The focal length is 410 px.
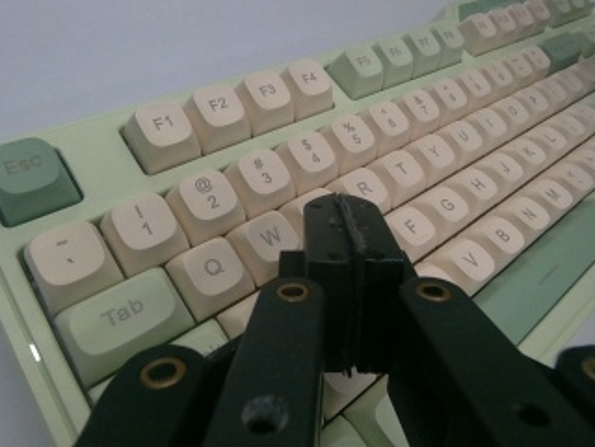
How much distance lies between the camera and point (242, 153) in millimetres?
130

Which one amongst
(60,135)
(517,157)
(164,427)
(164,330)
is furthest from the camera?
(517,157)

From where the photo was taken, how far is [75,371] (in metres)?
0.091

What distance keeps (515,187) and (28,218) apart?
0.163 meters

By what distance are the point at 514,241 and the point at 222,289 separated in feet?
0.324

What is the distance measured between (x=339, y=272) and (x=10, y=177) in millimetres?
83

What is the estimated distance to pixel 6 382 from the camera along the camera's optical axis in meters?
0.107

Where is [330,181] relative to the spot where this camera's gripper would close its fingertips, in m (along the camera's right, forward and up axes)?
(0.001, 0.022, 0.016)

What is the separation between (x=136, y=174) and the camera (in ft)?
0.387

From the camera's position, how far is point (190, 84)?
0.185 meters

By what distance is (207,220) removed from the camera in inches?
4.29

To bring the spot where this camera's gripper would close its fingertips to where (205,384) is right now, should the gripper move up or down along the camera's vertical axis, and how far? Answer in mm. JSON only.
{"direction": "down", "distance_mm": 22}

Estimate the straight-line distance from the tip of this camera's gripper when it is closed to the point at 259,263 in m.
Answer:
0.022

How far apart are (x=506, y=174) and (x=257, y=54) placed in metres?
0.133

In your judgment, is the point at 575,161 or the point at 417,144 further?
the point at 575,161

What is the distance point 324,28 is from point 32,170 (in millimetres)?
189

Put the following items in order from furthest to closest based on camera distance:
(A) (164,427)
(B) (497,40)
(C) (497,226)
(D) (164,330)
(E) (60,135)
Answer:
1. (B) (497,40)
2. (C) (497,226)
3. (E) (60,135)
4. (D) (164,330)
5. (A) (164,427)

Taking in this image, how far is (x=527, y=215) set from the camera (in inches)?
5.71

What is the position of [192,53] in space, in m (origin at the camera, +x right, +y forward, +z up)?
(-0.052, 0.198, 0.084)

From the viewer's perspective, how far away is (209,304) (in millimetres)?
101

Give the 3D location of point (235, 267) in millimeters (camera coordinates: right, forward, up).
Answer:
(-16, 106, -11)

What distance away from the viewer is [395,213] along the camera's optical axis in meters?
0.131

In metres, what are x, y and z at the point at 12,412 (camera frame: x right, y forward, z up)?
(-0.074, 0.104, -0.049)

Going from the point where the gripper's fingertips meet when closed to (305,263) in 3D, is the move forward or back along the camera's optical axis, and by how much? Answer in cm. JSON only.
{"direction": "back", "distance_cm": 3.1}

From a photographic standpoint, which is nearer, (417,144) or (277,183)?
(277,183)

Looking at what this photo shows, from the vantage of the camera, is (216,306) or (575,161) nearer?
(216,306)

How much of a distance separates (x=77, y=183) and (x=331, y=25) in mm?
186
